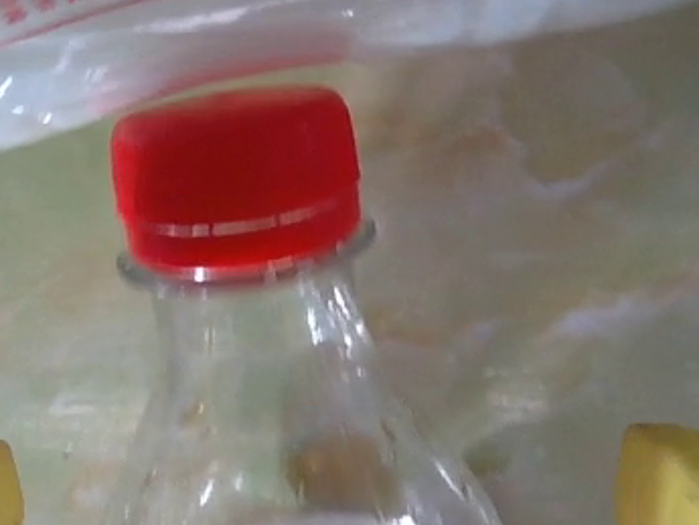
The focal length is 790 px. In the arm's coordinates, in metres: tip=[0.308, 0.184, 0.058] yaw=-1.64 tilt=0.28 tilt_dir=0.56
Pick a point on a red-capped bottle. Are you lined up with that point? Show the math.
Red-capped bottle: pixel (292, 515)
Where the gripper would land: (354, 328)
Offset right in the image ≈ -0.006 m
Offset up in the image ≈ -0.015 m
Image right, in the arm's axes = (cos(yaw), sin(yaw)) = (cos(-1.64), sin(-1.64)) = (-0.069, -0.998)
Image up, in the arm's axes = (-sin(yaw), cos(yaw)) = (0.998, -0.069)
Move = offset right × image right + offset up × image up = -0.006 × (-0.069, -0.998) + (-0.015) × (0.998, -0.069) = (-0.015, 0.007) m
Goal = tip + move = (0.308, 0.184) + (-0.015, 0.007) = (0.293, 0.191) m
Length of the move = √((-0.015)² + 0.007²) = 0.017 m
Lined up (within 0.02 m)? 0.017 < 0.02, so yes
